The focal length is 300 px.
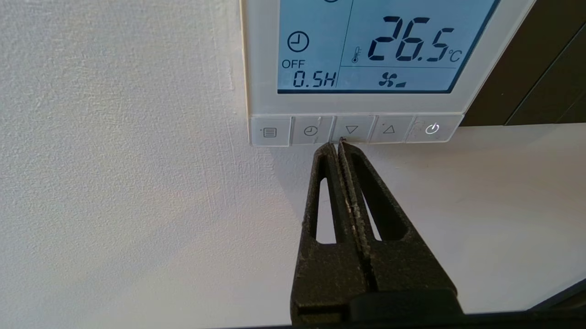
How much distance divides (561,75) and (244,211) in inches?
6.33

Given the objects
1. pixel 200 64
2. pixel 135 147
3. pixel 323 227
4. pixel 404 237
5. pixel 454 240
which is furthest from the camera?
pixel 454 240

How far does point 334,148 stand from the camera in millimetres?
117

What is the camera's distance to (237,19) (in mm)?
99

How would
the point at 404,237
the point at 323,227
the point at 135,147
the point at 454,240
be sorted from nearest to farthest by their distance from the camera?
the point at 404,237
the point at 135,147
the point at 323,227
the point at 454,240

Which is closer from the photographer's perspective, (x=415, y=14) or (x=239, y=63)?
(x=415, y=14)

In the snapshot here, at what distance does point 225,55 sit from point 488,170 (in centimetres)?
16.2

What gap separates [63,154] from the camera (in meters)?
0.127

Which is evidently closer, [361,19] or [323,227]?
[361,19]

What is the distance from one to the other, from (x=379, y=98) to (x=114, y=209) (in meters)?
0.145

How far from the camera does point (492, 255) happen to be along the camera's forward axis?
0.857 feet

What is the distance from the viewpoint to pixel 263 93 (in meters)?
0.098

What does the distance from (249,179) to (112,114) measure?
6.8 cm

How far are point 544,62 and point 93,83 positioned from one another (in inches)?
6.65

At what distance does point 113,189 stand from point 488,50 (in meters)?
0.170

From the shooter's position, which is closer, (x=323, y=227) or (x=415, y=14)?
(x=415, y=14)

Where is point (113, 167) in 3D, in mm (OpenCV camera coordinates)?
(-85, 0, 137)

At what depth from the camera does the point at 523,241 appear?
252 mm

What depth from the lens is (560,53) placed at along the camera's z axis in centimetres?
10.8

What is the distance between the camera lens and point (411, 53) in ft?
0.305

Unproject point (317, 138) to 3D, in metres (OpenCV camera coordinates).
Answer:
(0.009, -0.012, 0.115)

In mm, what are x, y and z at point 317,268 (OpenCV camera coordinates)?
(6, 26, 75)

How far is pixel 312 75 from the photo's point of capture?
0.312 feet
